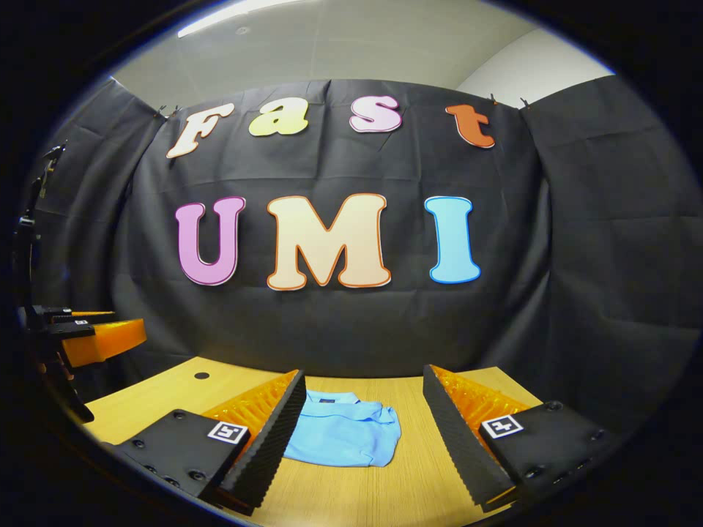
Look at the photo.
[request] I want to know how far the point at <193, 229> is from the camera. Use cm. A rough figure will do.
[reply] 62
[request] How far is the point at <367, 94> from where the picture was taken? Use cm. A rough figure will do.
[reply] 71
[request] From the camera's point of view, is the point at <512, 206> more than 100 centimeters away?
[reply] No.
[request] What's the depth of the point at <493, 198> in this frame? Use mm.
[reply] 678
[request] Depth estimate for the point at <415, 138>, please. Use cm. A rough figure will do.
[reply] 70
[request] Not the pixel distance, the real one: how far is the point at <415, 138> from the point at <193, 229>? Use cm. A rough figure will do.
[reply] 82
